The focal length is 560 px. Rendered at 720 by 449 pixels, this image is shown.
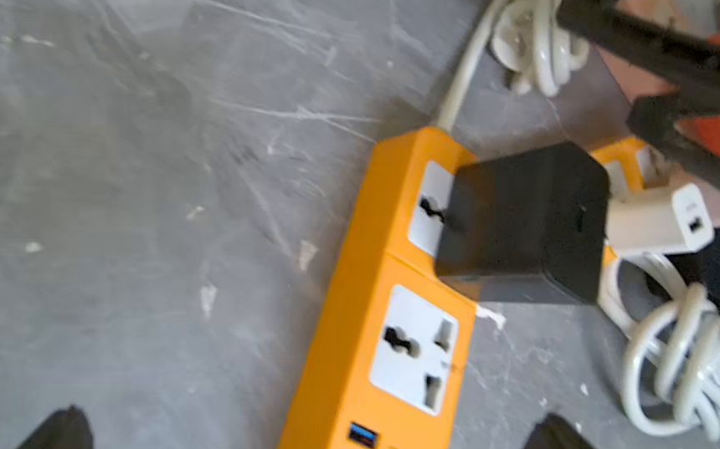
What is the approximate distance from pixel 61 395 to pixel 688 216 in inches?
10.15

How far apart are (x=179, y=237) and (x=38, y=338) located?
0.172 ft

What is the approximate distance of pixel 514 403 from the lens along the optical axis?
285 millimetres

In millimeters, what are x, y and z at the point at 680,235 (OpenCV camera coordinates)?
(136, 2, 265)

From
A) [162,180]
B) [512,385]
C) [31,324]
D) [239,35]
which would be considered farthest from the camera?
[512,385]

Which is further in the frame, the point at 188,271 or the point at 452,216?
the point at 452,216

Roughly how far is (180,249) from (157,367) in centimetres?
3.7

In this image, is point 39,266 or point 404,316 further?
point 404,316

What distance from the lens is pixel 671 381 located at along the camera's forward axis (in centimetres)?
30.5

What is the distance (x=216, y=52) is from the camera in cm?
20.9

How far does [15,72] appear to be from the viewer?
0.548 ft

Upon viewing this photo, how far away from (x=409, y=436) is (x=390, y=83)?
0.454 ft

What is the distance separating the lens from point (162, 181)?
19.4 cm

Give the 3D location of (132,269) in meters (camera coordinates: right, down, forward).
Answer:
(-0.077, 0.014, 0.186)

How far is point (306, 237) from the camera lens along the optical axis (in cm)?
22.7

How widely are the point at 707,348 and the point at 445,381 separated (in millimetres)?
152

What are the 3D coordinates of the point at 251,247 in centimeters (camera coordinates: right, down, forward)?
(-4.2, 0.7, 21.3)

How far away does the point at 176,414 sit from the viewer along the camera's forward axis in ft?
0.633

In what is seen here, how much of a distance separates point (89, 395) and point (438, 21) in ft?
0.723

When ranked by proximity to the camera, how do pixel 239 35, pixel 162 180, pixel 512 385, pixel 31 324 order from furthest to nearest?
pixel 512 385 > pixel 239 35 > pixel 162 180 > pixel 31 324

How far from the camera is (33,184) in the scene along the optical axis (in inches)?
6.66

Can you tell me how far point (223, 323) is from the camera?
0.670 ft

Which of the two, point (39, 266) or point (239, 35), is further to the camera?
point (239, 35)
